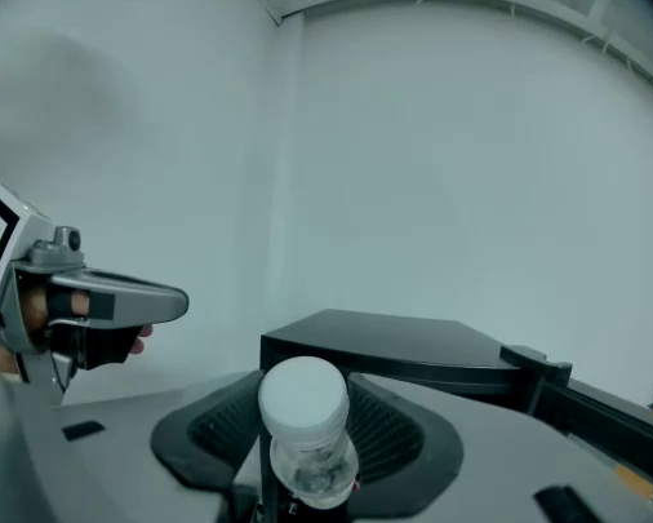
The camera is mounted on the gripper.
In terms of depth, which comes first from the camera: the spot at (374,243) or the white cap at (305,426)?
=> The white cap at (305,426).
In this image, which is closer: the spot at (280,373) or the spot at (349,124)?
=> The spot at (280,373).
What's the range from the camera to the spot at (395,226)?
=> 54.6 cm.
What's the z-distance of the spot at (399,256) from the camera?
=> 53.5 cm.
